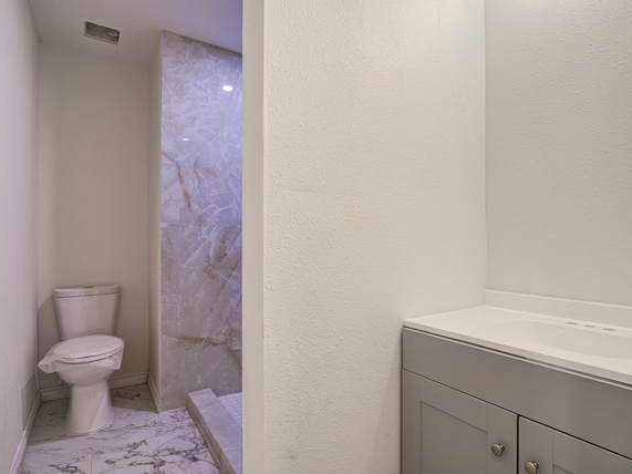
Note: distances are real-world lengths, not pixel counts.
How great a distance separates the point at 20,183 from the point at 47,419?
1517mm

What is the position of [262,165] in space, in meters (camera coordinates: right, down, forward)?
(-0.14, -0.19, 0.92)

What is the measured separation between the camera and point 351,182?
1085 mm

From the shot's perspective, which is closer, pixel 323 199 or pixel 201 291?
pixel 323 199

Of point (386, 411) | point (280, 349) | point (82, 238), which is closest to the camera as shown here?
point (280, 349)

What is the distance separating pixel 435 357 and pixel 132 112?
114 inches

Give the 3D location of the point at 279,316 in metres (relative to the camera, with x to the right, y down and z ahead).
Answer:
(-0.10, 0.22, 0.94)

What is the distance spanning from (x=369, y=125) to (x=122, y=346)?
6.92 feet

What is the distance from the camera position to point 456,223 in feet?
4.64

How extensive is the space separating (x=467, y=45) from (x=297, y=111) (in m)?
0.99

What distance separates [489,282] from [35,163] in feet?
9.69

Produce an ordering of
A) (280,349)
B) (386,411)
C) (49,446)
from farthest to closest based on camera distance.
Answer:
(49,446) > (386,411) > (280,349)

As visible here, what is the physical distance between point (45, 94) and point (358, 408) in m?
2.98

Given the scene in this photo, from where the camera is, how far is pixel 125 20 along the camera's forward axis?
7.32 ft

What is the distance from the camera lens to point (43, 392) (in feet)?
8.30

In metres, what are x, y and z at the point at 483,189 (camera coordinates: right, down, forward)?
(0.76, -0.21, 1.53)

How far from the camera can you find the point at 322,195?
102 centimetres

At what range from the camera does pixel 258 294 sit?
0.94m

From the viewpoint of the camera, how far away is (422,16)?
1290 millimetres

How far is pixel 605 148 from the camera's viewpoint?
1.17 m

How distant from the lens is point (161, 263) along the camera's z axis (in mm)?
2322

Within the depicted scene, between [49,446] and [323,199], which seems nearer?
[323,199]

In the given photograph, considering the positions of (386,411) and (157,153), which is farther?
(157,153)
